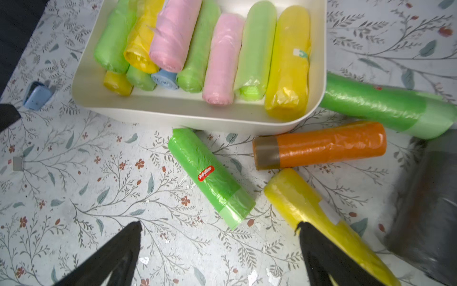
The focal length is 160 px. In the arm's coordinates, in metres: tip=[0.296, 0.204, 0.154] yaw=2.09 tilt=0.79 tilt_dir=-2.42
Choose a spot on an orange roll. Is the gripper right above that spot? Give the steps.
Orange roll: at (357, 140)
Where the gripper would land: (239, 213)
Gap right in the picture ~ 0.140 m
Gap up in the picture ~ 0.076 m
Picture right, in the arm's axes = (cos(yaw), sin(yaw)) = (cos(2.09), sin(2.09)) = (-0.496, 0.868)
Picture up, in the arm's axes = (-sin(yaw), cos(yaw)) = (-0.868, -0.496)
Move = gap right * picture right + gap up * picture up = 0.140 * (-0.496, 0.868) + 0.076 * (-0.868, -0.496) = (-0.135, 0.084) m
Target = tip + move = (0.296, 0.204) + (-0.135, 0.084) = (0.161, 0.288) m
Distance to move = sqrt((-0.135)**2 + 0.084**2) = 0.159 m
Lined up (within 0.02 m)? 0.159 >= 0.02, so no
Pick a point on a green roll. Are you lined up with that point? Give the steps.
Green roll: at (232, 203)
Where the gripper would land: (239, 213)
Gap right in the picture ~ -0.008 m
Gap up in the picture ~ 0.010 m
Picture right, in the arm's axes = (cos(yaw), sin(yaw)) = (cos(2.09), sin(2.09)) = (-0.496, 0.868)
Picture up, in the arm's axes = (-sin(yaw), cos(yaw)) = (-0.868, -0.496)
Move = gap right * picture right + gap up * picture up = -0.008 * (-0.496, 0.868) + 0.010 * (-0.868, -0.496) = (-0.005, -0.012) m
Target = tip + move = (0.296, 0.204) + (-0.005, -0.012) = (0.291, 0.192) m
Distance to move = sqrt((-0.005)**2 + (-0.012)**2) = 0.013 m
Lined up (within 0.02 m)? 0.013 < 0.02, so yes
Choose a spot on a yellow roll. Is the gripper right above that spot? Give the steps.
Yellow roll: at (297, 201)
Where the gripper would land: (239, 213)
Gap right in the picture ~ 0.067 m
Gap up in the picture ~ 0.012 m
Picture right, in the arm's axes = (cos(yaw), sin(yaw)) = (cos(2.09), sin(2.09)) = (-0.496, 0.868)
Picture up, in the arm's axes = (-sin(yaw), cos(yaw)) = (-0.868, -0.496)
Move = gap right * picture right + gap up * picture up = 0.067 * (-0.496, 0.868) + 0.012 * (-0.868, -0.496) = (-0.044, 0.052) m
Target = tip + move = (0.296, 0.204) + (-0.044, 0.052) = (0.252, 0.256) m
Distance to move = sqrt((-0.044)**2 + 0.052**2) = 0.068 m
Lined up (within 0.02 m)? 0.068 >= 0.02, so no
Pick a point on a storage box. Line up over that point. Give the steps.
Storage box: at (176, 108)
Where the gripper would land: (239, 213)
Gap right in the picture ~ -0.113 m
Gap up in the picture ~ 0.158 m
Picture right, in the arm's axes = (cos(yaw), sin(yaw)) = (cos(2.09), sin(2.09)) = (-0.496, 0.868)
Picture up, in the arm's axes = (-sin(yaw), cos(yaw)) = (-0.868, -0.496)
Move = gap right * picture right + gap up * picture up = -0.113 * (-0.496, 0.868) + 0.158 * (-0.868, -0.496) = (-0.081, -0.176) m
Target = tip + move = (0.296, 0.204) + (-0.081, -0.176) = (0.215, 0.028) m
Distance to move = sqrt((-0.081)**2 + (-0.176)**2) = 0.194 m
Lined up before the move (within 0.02 m)? 0.194 >= 0.02, so no
